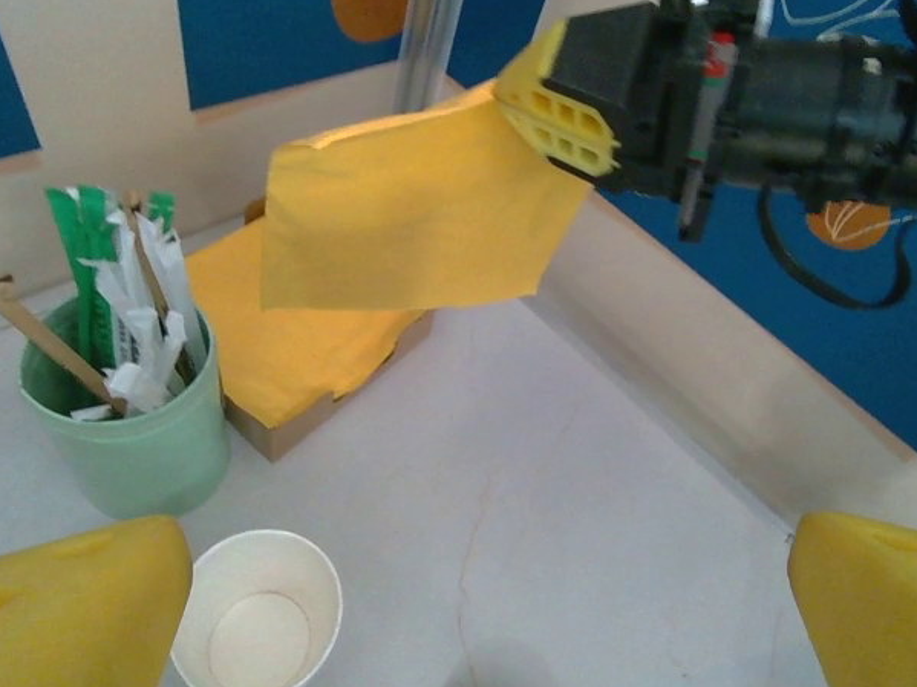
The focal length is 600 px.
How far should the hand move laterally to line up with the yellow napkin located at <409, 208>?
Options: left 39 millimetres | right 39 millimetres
left 39 millimetres

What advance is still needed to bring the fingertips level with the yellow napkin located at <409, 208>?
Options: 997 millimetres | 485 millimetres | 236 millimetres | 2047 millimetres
236 millimetres

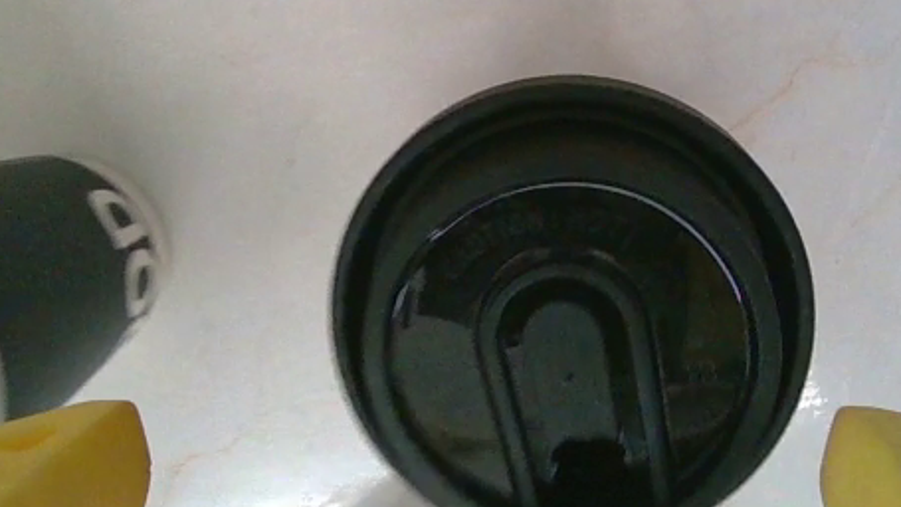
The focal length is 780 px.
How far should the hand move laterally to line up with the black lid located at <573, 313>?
Right 14 millimetres

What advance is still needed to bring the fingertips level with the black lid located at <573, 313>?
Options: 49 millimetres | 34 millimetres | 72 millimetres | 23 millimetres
34 millimetres

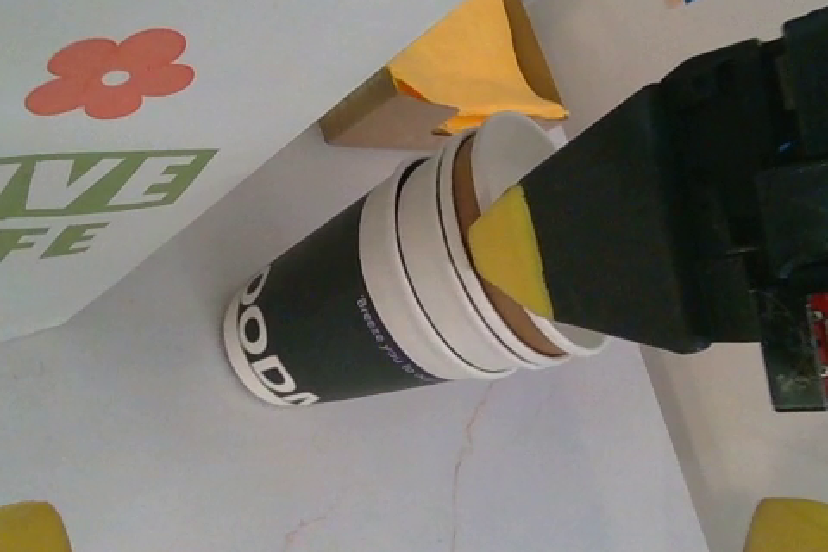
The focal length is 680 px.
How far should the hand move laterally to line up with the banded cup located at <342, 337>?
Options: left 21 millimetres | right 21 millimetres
left 21 millimetres

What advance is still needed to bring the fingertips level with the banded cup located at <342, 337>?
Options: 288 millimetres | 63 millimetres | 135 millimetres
135 millimetres

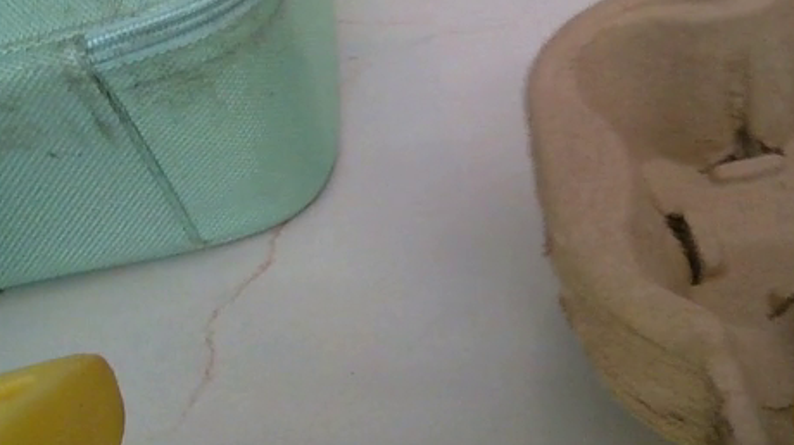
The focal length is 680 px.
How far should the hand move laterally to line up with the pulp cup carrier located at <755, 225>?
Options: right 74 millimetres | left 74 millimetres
right 74 millimetres

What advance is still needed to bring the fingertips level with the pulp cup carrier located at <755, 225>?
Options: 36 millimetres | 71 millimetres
71 millimetres

